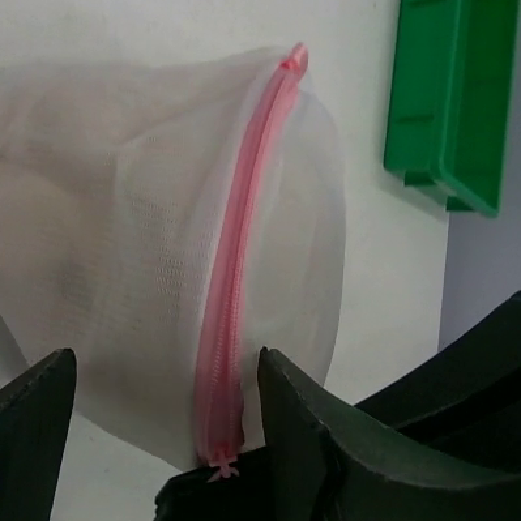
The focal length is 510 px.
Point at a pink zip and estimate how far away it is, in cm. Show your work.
Pixel: (221, 438)
Edge pixels: (209, 464), (275, 69)
Size in pixels = √((275 − 209)² + (464 − 69)²) = 400 px
Actual size ≈ 11.6 cm
Depth = focal length × actual size ÷ size in pixels = 510 × 11.6 ÷ 400 = 14.8 cm
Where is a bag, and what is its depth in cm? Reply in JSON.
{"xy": [133, 216], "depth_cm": 14.4}
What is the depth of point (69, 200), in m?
0.166
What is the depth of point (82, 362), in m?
0.156
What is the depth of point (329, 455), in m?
0.078
